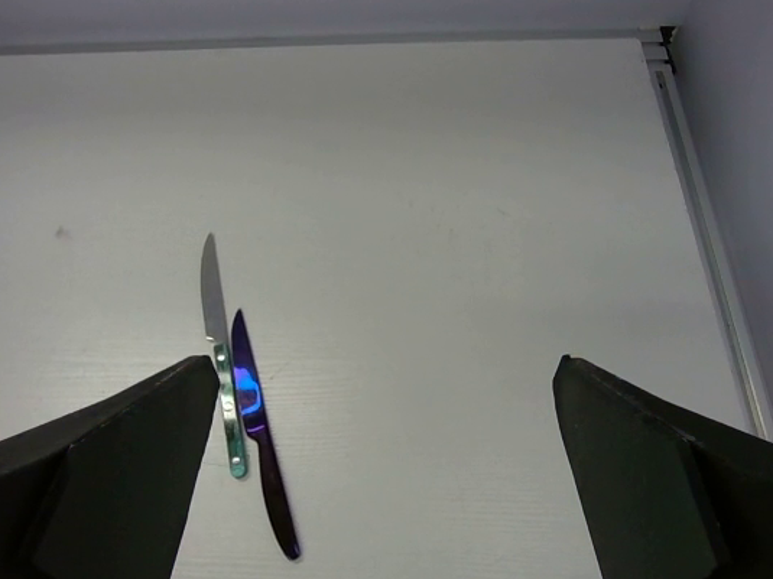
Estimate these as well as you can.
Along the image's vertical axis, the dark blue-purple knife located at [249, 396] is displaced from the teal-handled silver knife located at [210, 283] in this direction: down.
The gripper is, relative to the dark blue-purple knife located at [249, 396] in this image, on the right.
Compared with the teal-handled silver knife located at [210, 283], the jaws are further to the right in the image.
